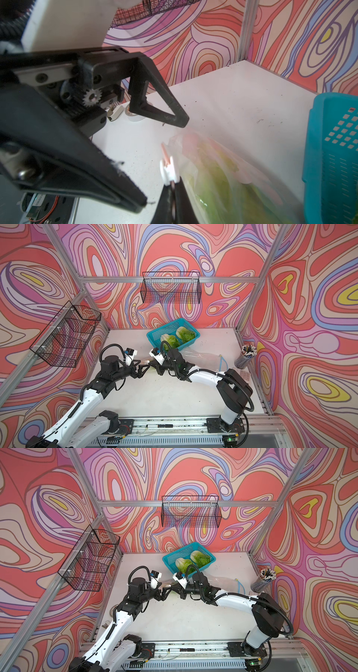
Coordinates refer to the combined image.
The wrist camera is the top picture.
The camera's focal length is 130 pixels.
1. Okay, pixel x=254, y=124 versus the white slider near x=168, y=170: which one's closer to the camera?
the white slider near x=168, y=170
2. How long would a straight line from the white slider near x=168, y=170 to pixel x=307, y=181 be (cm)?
~18.9 cm
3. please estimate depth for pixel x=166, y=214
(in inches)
~2.4 in
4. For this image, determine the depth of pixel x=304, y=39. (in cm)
~40.4 cm
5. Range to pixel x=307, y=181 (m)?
~0.156 m
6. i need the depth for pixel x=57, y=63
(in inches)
~3.4 in
